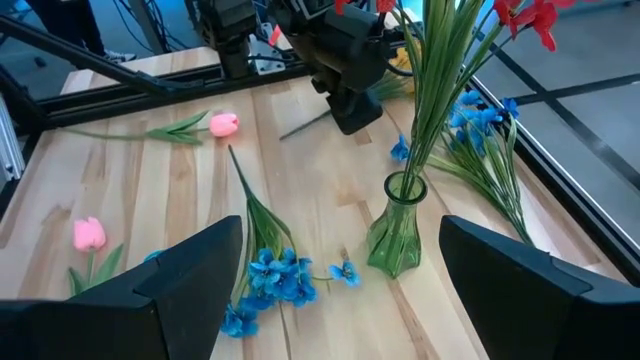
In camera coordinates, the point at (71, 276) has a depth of 38.9 centimetres.
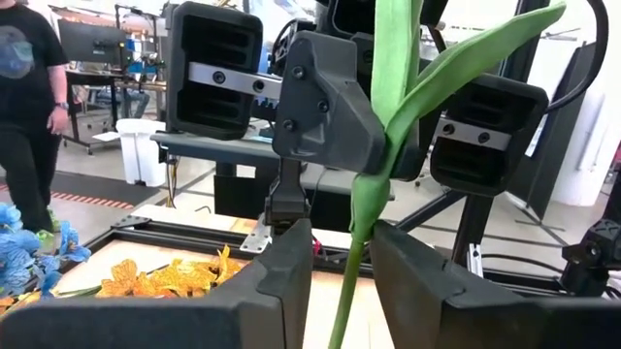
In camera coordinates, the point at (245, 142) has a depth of 103.1 centimetres.
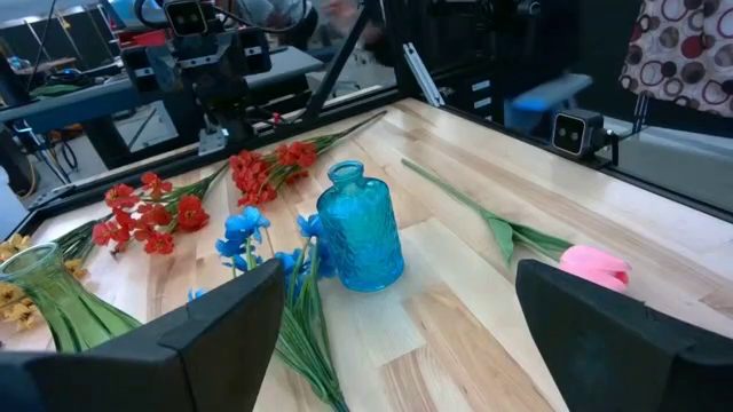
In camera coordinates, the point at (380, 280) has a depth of 33.0 centimetres.
